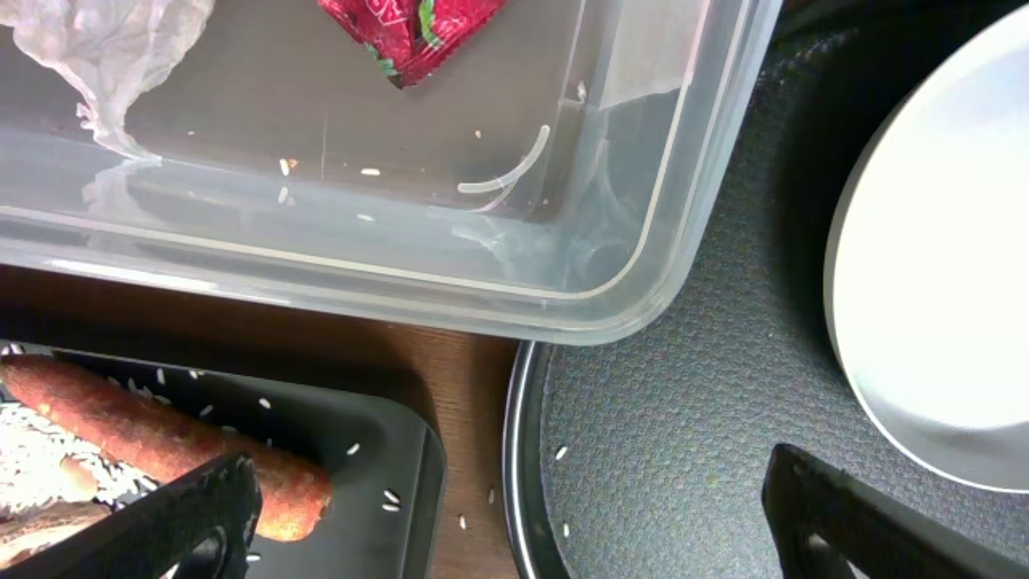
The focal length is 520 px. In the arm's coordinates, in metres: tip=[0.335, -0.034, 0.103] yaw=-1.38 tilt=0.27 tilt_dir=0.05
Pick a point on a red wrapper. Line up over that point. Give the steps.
Red wrapper: at (412, 31)
Going straight down, the gripper lands at: (501, 326)
Gap right in the picture ≈ -0.029 m
Gap up in the picture ≈ 0.100 m
Picture right, in the arm's axes = (cos(yaw), sin(yaw)) = (cos(-1.38), sin(-1.38)) = (0.190, -0.982)
Picture up, in the arm's axes = (-sin(yaw), cos(yaw)) = (0.982, 0.190)
Move = gap right × picture right + gap up × picture up = -0.029 × (0.190, -0.982) + 0.100 × (0.982, 0.190) = (0.093, 0.047) m
New position = tip + move = (0.335, -0.034) + (0.093, 0.047) = (0.428, 0.013) m
Distance to move = √(0.093² + 0.047²) = 0.104 m
Lined up already (within 0.02 m)? 0.104 ≥ 0.02, so no
